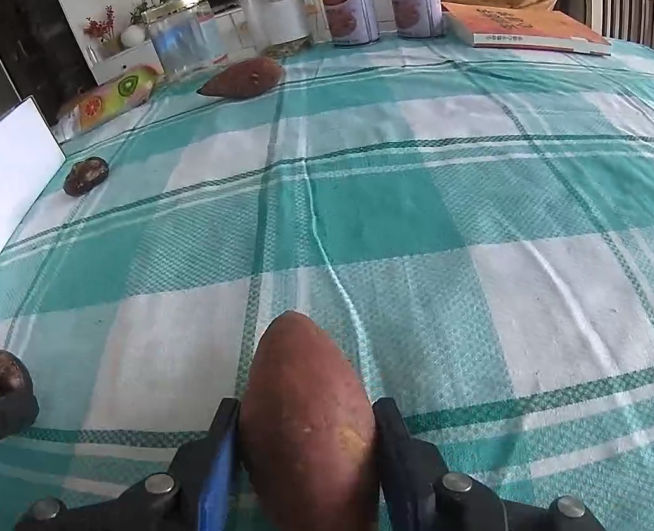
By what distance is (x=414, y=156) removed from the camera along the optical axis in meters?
0.231

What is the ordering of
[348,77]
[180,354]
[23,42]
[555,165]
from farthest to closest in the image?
[23,42], [348,77], [555,165], [180,354]

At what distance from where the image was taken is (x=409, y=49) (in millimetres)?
407

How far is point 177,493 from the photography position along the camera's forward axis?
2.67 inches

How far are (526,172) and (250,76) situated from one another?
270 millimetres

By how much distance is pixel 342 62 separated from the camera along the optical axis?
39.9cm

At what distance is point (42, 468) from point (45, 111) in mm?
3619

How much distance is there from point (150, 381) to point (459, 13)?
54.2cm

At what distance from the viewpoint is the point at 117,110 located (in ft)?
1.478

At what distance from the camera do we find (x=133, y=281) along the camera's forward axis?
0.198 meters

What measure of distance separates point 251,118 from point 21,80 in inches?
137.94

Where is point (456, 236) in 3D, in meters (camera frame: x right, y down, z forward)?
(0.061, -0.015, 0.177)

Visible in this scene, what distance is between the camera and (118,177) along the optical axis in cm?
30.8

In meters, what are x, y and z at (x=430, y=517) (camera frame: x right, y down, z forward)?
(0.022, 0.050, 0.065)

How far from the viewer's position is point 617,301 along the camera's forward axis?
0.135 meters

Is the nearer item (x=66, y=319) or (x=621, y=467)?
(x=621, y=467)

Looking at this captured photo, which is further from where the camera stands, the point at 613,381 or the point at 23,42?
the point at 23,42

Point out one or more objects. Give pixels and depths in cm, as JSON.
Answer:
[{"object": "reddish sweet potato", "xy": [308, 463], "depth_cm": 8.5}]
